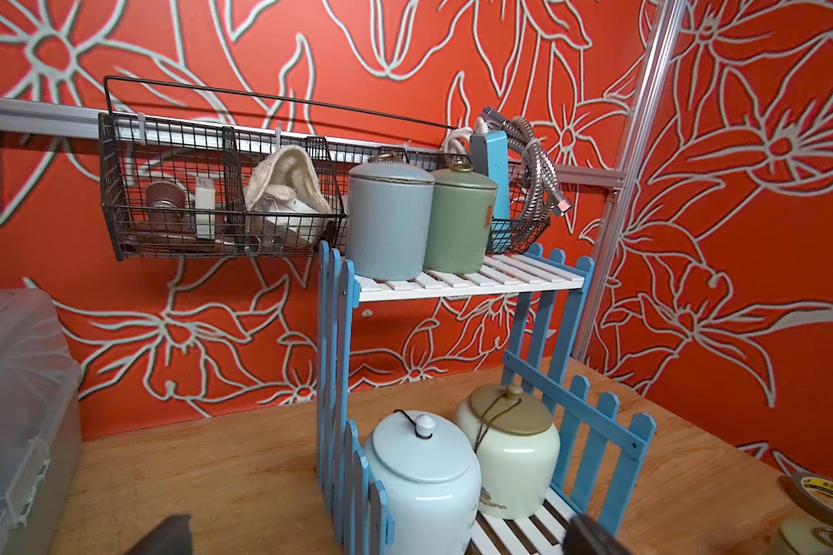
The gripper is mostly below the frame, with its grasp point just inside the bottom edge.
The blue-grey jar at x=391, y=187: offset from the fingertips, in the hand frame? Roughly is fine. Right 1 cm, up 4 cm, forward 26 cm.
